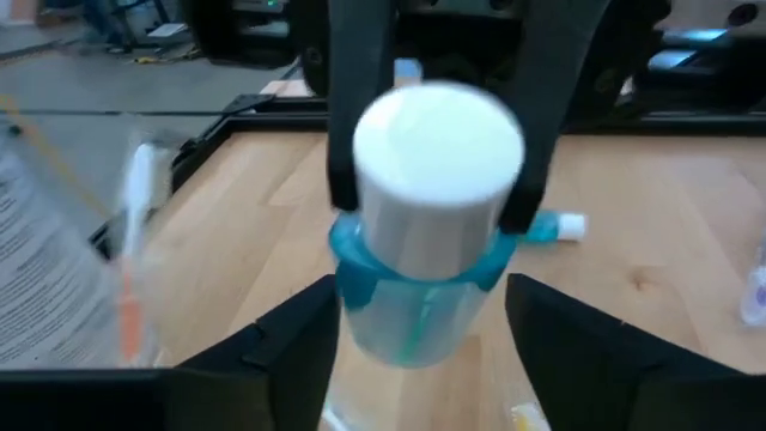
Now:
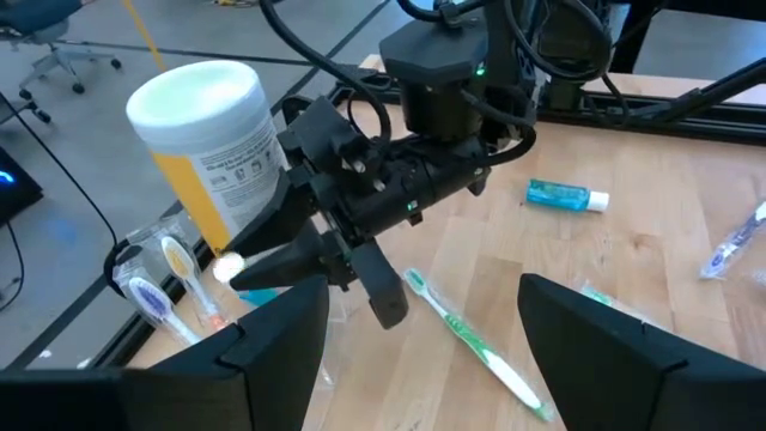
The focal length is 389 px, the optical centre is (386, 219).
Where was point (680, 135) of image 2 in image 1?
[647, 134]
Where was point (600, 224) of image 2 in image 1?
[579, 259]
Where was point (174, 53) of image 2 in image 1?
[87, 114]
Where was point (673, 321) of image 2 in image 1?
hidden
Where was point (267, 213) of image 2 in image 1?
out of view
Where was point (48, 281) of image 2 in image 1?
out of view
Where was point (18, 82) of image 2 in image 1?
out of view
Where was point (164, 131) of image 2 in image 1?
out of view
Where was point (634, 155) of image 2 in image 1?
[600, 162]
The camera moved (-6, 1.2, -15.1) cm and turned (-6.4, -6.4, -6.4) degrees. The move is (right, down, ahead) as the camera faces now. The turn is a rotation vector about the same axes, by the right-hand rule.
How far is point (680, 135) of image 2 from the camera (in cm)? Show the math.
Match in image 1: (647, 134)
Lens distortion: small
Without the rotation = (647, 134) rotated by (6.4, 6.4, 6.4) degrees = (736, 113)
Shift in x = 736 - 680 = 56 px
Pixels from centre = 736 - 386 = 350 px
Depth = (focal length * move right - pixels from centre * move ahead) / shift = (389 * (-6) - 350 * (-15.1)) / 56 = (-2334 - (-5285)) / 56 = 2951 / 56 = 52.7 cm
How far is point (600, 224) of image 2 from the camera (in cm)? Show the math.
Match in image 1: (579, 259)
Lens distortion: small
Without the rotation = (579, 259) rotated by (6.4, 6.4, 6.4) degrees = (631, 242)
Shift in x = 631 - 600 = 31 px
Pixels from centre = 631 - 386 = 245 px
Depth = (focal length * move right - pixels from centre * move ahead) / shift = (389 * (-6) - 245 * (-15.1)) / 31 = (-2334 - (-3699.5)) / 31 = 1365.5 / 31 = 44.0 cm
